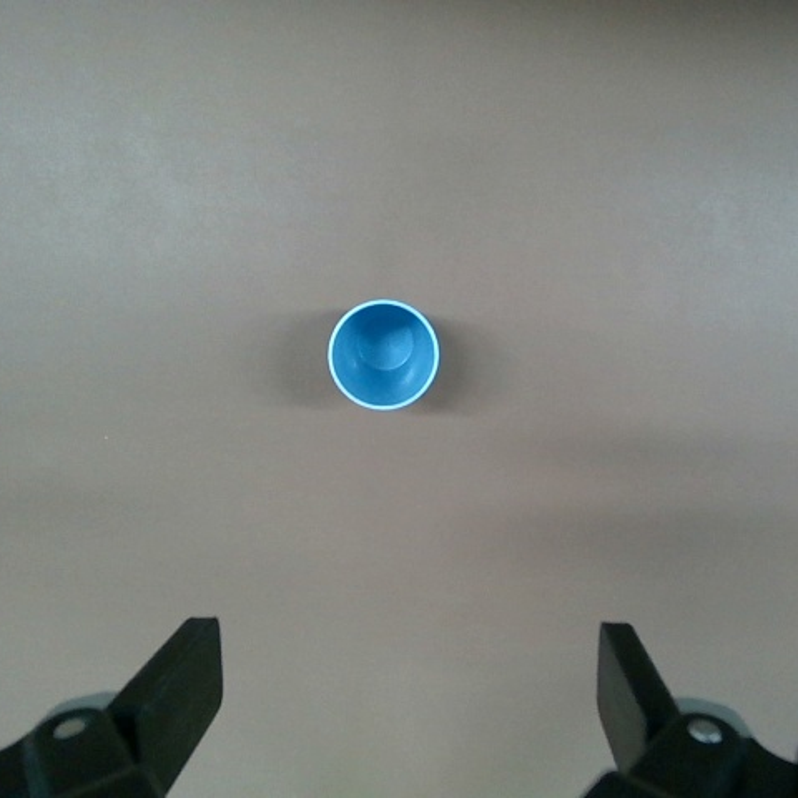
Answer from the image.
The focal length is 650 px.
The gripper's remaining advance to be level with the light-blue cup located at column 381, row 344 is 0.41 meters.
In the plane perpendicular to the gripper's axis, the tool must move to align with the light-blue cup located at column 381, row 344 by 0.05 meters to the left and 0.06 meters up.
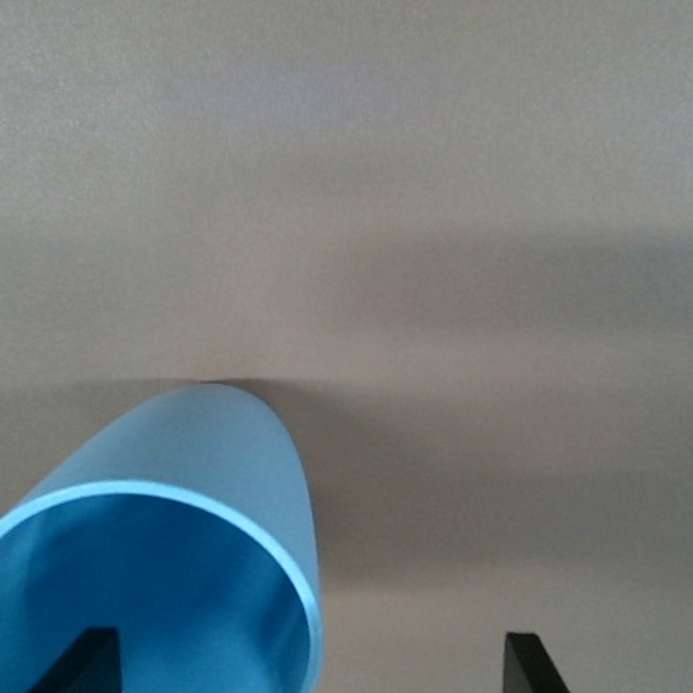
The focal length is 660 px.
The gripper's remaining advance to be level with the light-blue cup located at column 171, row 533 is 0.06 meters.
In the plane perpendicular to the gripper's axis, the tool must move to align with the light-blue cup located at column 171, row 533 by 0.05 meters to the left and 0.01 meters up.
